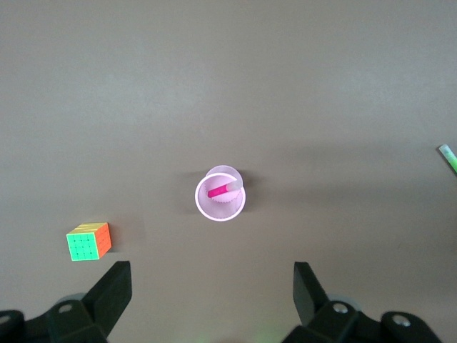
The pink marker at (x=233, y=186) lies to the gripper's right.
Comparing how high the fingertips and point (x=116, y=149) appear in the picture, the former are lower.
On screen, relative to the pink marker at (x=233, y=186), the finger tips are lower.
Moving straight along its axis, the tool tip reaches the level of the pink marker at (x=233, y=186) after 38.4 centimetres.
